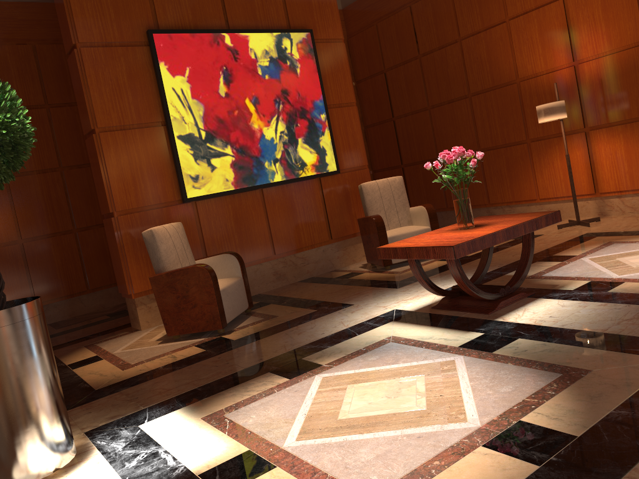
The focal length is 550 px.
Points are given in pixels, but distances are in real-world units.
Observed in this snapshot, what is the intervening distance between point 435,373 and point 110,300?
5.59m

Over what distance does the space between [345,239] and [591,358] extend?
4287mm

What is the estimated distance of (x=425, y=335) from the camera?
11.4 feet

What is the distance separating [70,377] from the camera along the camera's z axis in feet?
13.5

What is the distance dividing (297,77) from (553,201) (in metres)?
3.68

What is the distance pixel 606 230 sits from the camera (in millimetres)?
5752

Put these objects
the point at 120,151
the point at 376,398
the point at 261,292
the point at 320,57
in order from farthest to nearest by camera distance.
the point at 320,57 → the point at 261,292 → the point at 120,151 → the point at 376,398

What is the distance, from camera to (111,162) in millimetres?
5223

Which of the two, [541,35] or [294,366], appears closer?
[294,366]

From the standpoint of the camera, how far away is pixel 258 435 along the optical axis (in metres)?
2.51

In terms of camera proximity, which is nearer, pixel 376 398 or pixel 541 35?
pixel 376 398

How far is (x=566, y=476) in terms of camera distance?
5.75 ft

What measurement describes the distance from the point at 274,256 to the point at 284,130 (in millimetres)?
1429

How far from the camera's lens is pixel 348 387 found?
2854 millimetres

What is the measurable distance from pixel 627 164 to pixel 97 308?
671 centimetres

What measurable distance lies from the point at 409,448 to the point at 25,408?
5.58 feet

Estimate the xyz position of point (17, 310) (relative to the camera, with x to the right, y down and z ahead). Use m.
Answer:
(-1.36, 0.42, 2.49)

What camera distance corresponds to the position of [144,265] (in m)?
5.34

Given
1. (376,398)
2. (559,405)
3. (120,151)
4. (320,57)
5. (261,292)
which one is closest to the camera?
(559,405)

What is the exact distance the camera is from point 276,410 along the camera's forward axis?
8.98 ft

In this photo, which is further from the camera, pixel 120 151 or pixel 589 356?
pixel 120 151

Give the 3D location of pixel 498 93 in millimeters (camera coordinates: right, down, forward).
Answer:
(2428, -1687, 7509)

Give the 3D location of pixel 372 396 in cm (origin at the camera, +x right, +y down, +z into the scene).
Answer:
(26, 87, 267)
